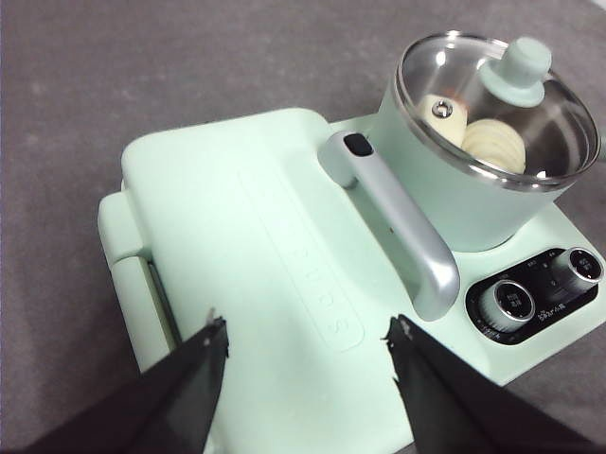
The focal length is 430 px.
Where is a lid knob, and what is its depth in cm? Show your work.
Pixel: (512, 78)
Opposite edges: (504, 51), (542, 100)
Apparent span = √((542 − 504)² + (100 − 51)²) = 62 px
True span ≈ 4.3 cm
Depth = focal length × true span ÷ apparent span = 430 × 4.3 ÷ 62 = 29.8 cm
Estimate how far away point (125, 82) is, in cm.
45.7
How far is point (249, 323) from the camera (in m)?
0.246
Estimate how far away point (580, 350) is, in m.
0.383
